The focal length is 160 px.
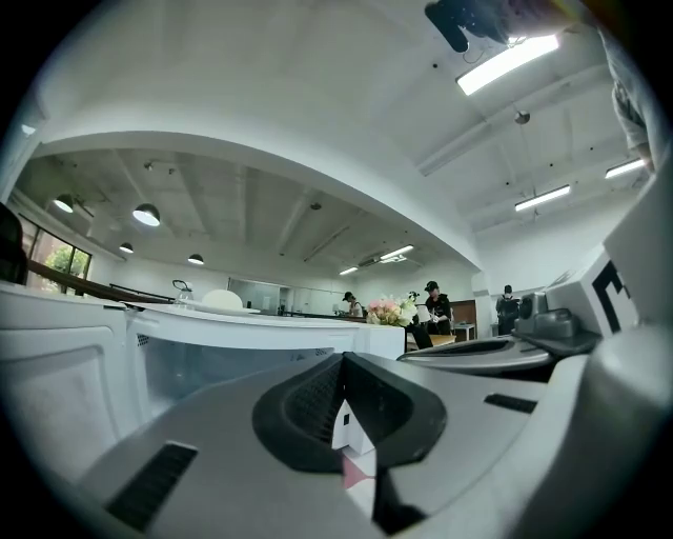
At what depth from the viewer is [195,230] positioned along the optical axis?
371.9cm

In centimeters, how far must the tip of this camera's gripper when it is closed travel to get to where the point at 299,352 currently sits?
13.7

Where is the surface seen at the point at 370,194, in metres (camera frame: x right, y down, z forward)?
(0.327, -0.790, 1.477)

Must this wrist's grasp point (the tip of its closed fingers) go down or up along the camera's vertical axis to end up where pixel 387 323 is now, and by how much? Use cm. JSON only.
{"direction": "down", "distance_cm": 12.7}

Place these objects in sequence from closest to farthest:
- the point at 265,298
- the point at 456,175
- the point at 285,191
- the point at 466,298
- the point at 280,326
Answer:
1. the point at 280,326
2. the point at 456,175
3. the point at 285,191
4. the point at 466,298
5. the point at 265,298

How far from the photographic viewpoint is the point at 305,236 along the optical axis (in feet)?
14.378

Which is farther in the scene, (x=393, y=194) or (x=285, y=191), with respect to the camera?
(x=285, y=191)

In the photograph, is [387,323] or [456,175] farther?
[456,175]

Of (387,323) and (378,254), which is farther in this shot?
(378,254)

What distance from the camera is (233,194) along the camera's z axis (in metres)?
2.817

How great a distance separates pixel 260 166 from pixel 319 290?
4576 mm

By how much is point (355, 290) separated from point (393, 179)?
4132 millimetres

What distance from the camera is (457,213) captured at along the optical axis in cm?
288.8

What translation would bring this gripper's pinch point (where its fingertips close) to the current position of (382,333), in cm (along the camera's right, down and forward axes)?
(6.8, 5.0, 14.7)

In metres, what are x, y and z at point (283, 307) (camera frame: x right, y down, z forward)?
(-1.829, 1.172, 5.103)

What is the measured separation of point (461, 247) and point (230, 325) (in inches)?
141.74

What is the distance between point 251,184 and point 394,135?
8.742ft

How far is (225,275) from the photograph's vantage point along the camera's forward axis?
432.7cm

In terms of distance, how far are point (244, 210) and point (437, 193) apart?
4.152 meters

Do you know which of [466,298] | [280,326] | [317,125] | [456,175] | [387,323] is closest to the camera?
[280,326]

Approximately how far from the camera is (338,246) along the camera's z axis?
15.754 feet

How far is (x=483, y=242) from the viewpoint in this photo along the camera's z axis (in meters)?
3.306

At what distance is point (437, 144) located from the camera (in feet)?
5.830

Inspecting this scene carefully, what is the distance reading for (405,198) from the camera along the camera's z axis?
71.51 inches

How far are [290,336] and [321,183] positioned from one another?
56.38 inches

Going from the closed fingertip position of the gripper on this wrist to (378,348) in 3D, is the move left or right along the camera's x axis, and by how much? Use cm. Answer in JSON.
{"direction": "right", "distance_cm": 5.8}

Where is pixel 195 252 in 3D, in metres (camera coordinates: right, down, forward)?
(-4.360, -0.640, 3.867)
